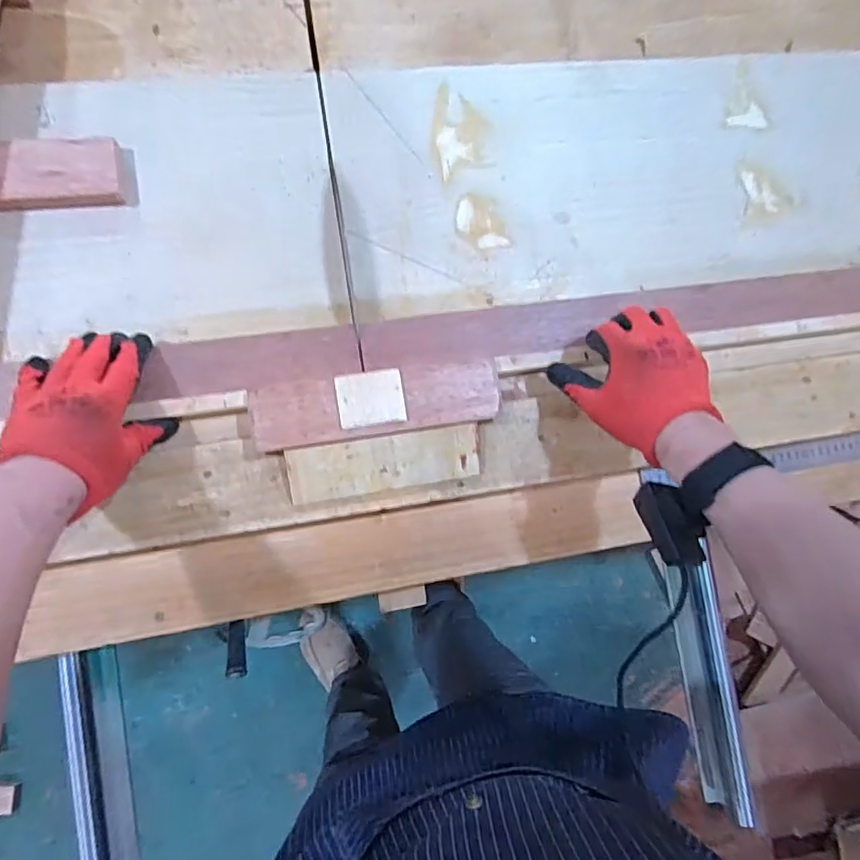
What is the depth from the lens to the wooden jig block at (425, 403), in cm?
50.0
